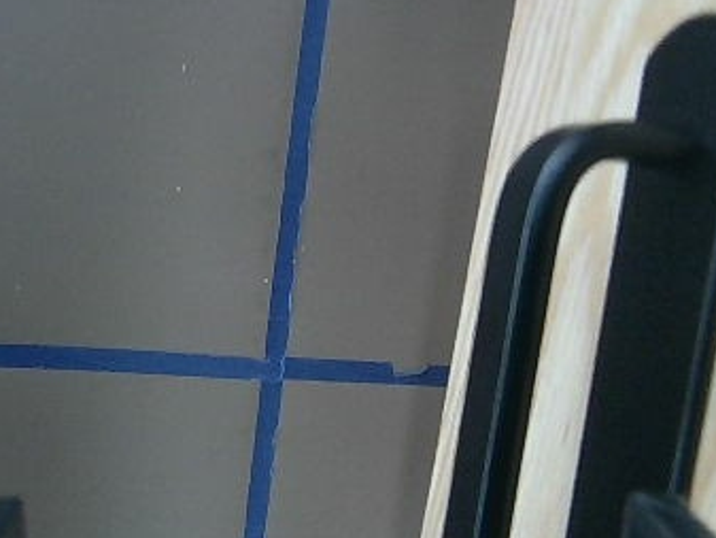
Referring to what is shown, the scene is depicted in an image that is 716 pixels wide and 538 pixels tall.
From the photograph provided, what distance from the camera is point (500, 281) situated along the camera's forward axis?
18.5 cm

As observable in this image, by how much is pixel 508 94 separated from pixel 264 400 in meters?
0.184

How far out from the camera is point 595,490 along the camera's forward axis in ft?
0.744

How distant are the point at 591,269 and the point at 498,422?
3.11 inches

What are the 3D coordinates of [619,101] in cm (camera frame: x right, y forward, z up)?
(6.3, 25.0, 4.1)

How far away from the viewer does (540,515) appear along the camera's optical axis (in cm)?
25.0

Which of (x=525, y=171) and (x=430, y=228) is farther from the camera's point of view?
(x=430, y=228)

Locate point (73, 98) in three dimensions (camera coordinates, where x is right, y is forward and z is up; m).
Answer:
(-0.111, 0.379, 0.066)

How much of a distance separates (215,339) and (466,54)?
0.160 m

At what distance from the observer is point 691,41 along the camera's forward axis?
0.732ft

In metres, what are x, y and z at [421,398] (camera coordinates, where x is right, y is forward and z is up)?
(0.028, 0.446, -0.058)

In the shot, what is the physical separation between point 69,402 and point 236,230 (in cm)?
9.9

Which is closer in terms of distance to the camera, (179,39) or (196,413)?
(179,39)

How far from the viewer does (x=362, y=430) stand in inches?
17.31

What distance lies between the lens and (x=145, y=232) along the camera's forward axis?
15.59 inches

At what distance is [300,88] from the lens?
408 millimetres

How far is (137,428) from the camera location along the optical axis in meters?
0.407

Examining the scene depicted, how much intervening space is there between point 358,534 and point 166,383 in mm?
114

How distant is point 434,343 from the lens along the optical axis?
44.4 cm

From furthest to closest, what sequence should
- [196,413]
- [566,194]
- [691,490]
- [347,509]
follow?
1. [347,509]
2. [196,413]
3. [691,490]
4. [566,194]

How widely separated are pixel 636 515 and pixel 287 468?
300 millimetres

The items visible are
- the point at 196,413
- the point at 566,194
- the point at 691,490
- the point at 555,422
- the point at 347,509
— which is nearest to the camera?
the point at 566,194

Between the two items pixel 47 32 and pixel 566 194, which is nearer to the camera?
pixel 566 194
